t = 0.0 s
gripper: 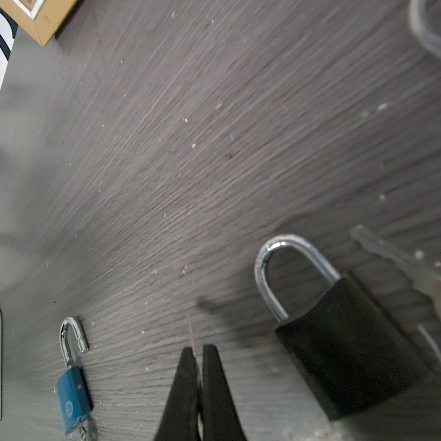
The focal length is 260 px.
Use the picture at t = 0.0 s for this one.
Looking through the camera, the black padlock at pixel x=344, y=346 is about 7 centimeters away.
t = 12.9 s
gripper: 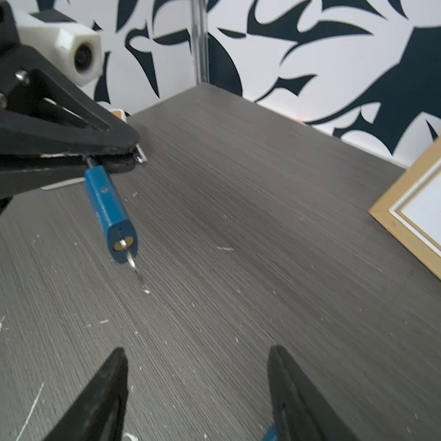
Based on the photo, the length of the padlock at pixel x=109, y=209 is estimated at 5 centimeters.
